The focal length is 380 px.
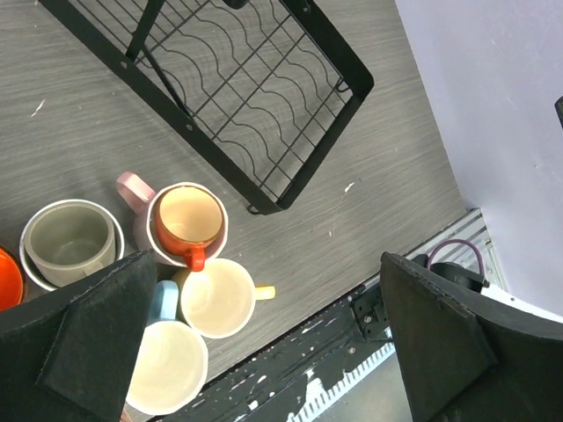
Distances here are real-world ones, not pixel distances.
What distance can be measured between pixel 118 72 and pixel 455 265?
51.9cm

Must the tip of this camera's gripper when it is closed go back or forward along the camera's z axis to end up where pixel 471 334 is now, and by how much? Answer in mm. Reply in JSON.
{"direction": "back", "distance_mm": 68}

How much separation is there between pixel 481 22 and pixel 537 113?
0.620 ft

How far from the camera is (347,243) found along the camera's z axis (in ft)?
2.035

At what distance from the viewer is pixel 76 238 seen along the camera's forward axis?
1.119ft

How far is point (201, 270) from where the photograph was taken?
38.2 cm

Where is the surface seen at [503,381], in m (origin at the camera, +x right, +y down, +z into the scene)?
(0.041, 0.032, 0.070)

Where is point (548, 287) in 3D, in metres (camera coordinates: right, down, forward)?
(0.531, 0.153, 0.758)

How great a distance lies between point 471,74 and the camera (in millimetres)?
721

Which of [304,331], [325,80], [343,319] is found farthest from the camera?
[325,80]

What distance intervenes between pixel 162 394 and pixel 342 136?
468 millimetres

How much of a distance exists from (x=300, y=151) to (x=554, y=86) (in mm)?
439

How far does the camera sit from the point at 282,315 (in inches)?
21.32

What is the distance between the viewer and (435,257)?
2.385ft

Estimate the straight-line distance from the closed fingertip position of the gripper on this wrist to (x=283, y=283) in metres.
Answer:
0.408

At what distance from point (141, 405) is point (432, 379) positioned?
0.309 meters

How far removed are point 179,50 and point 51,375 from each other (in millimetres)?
484

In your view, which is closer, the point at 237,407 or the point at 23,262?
the point at 23,262

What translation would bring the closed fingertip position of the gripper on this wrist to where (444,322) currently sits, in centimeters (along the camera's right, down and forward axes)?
(4.6, 0.9, -5.6)

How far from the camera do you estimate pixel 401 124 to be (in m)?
0.725

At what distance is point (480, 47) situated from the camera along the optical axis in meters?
0.693

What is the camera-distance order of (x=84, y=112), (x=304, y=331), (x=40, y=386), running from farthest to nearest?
1. (x=304, y=331)
2. (x=84, y=112)
3. (x=40, y=386)

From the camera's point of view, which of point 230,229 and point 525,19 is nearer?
point 230,229

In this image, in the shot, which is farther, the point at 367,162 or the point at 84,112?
the point at 367,162

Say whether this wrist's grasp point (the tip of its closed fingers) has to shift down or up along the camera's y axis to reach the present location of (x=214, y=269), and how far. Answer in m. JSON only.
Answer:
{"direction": "down", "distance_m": 0.041}

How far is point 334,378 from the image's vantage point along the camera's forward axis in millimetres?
570

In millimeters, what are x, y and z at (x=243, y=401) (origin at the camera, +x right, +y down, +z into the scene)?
(-50, 249, 492)
